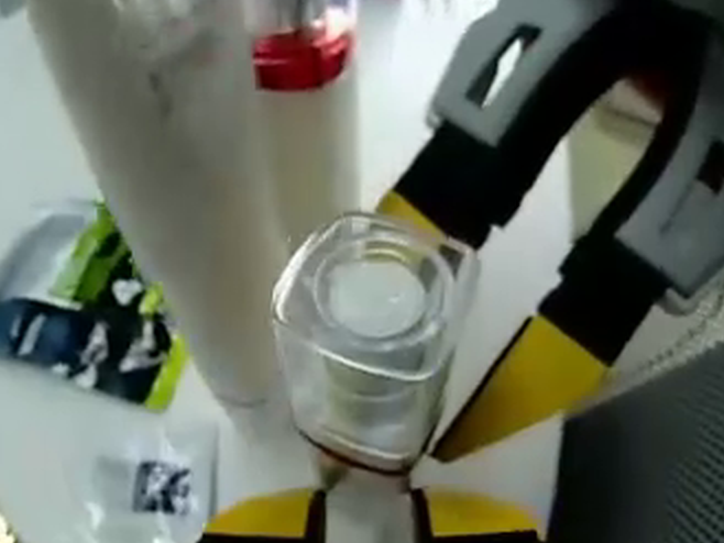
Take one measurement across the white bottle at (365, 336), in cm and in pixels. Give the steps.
True size: about 3.1 cm
Opposite edges: (272, 310), (452, 361)
Size in the image = sqrt((452 - 272)^2 + (361 - 310)^2) = 187 px
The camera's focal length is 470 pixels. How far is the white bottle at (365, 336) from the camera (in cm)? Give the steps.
Distance from the camera = focal length * true size / size in the image = 470 * 3.1 / 187 = 7.8 cm
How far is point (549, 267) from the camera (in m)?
0.230
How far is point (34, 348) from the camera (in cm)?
19.5
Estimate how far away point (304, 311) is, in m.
0.075
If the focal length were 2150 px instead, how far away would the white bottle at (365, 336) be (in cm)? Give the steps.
Distance from the camera = focal length * true size / size in the image = 2150 * 3.1 / 187 = 35.6 cm
